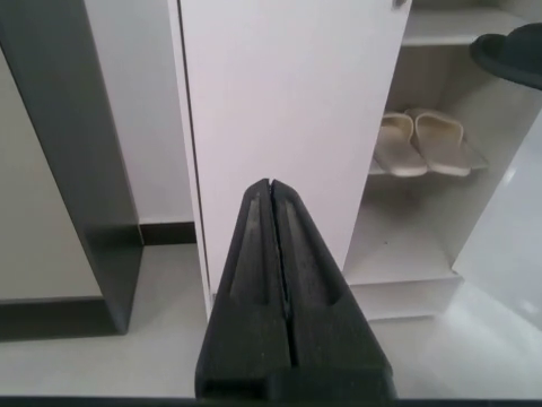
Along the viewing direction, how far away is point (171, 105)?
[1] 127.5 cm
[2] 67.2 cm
[2] 67.2 cm

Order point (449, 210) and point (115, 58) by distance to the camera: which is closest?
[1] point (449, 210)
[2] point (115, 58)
[2] point (115, 58)

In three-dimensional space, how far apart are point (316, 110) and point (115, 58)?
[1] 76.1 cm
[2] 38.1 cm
[2] 38.1 cm

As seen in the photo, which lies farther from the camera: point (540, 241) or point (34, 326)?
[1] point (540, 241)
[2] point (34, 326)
[2] point (34, 326)

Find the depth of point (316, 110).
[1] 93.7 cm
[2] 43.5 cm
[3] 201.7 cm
[2] 43.5 cm

